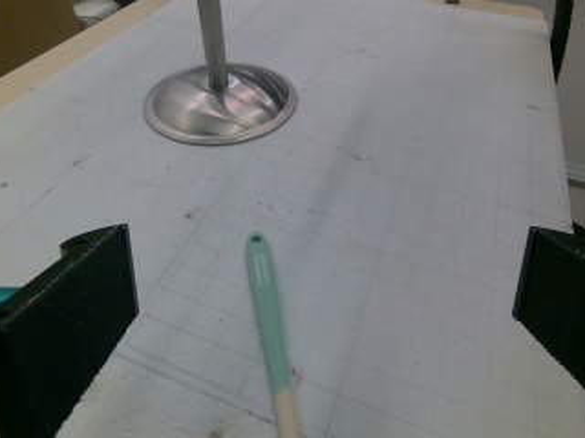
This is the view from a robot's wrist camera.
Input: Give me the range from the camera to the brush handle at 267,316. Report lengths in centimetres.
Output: 22.9 cm.
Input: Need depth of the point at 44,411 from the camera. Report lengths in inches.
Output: 2.4 in.
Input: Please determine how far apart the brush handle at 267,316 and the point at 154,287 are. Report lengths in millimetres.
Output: 75 mm.
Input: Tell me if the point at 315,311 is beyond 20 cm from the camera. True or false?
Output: True.
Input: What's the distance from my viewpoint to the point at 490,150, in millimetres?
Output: 342 mm.
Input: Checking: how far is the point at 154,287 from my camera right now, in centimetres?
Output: 24.6 cm.
